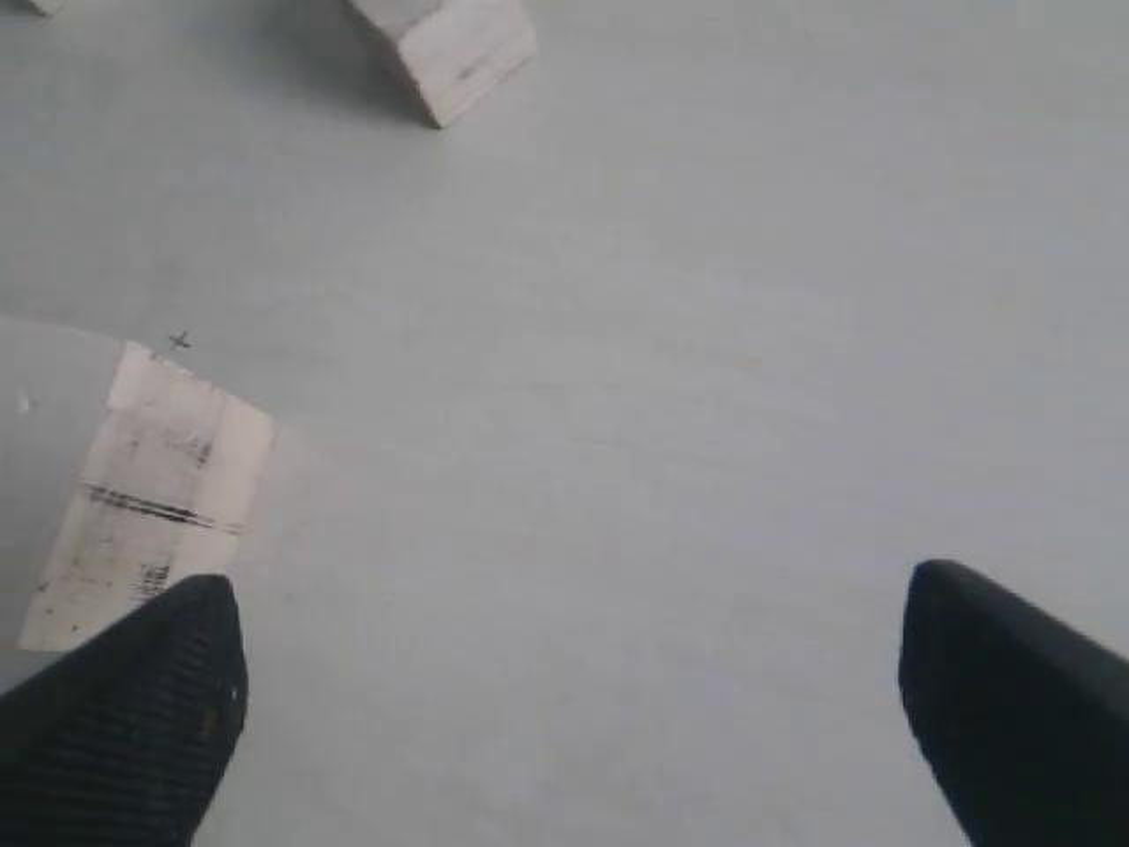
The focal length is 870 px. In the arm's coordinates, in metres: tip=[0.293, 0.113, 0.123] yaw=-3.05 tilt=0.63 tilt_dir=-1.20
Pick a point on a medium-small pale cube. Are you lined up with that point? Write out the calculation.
Medium-small pale cube: pixel (452, 48)
Spot straight below the gripper: (653, 620)
Gap right in the picture ≈ -0.065 m
Gap up in the picture ≈ 0.189 m
Picture right, in the arm's axes = (cos(yaw), sin(yaw)) = (cos(-3.05), sin(-3.05)) = (-0.996, -0.091)
Picture up, in the arm's axes = (-sin(yaw), cos(yaw)) = (0.091, -0.996)
Move = gap right × picture right + gap up × picture up = -0.065 × (-0.996, -0.091) + 0.189 × (0.091, -0.996) = (0.082, -0.182) m
Target = tip + move = (0.293, 0.113) + (0.082, -0.182) = (0.375, -0.069) m
Distance to move = √(0.082² + (-0.182)²) = 0.200 m
Lined up (within 0.02 m)? 0.200 ≥ 0.02, so no
